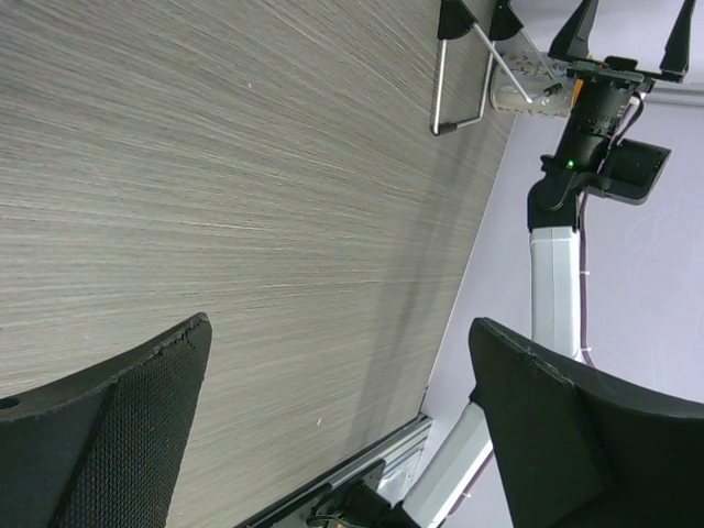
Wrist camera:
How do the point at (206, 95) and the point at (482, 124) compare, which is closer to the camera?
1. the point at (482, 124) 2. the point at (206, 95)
2
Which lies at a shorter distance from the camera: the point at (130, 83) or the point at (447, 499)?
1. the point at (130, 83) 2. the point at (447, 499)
1
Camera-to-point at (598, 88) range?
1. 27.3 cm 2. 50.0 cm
2
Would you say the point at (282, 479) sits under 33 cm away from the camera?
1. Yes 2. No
2
